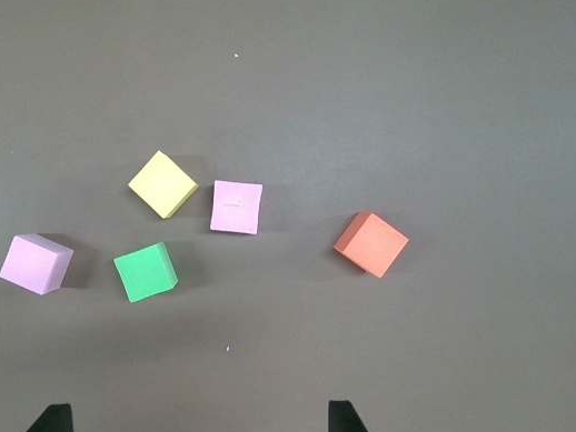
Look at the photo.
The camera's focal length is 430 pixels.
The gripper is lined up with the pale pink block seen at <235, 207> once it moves 2.1 centimetres to the right and 7.3 centimetres up.
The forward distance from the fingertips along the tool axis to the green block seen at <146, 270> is 39.2 centimetres.
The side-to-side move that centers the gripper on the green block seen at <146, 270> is 9.3 centimetres to the left.
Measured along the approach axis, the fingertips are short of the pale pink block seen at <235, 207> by 38.9 centimetres.
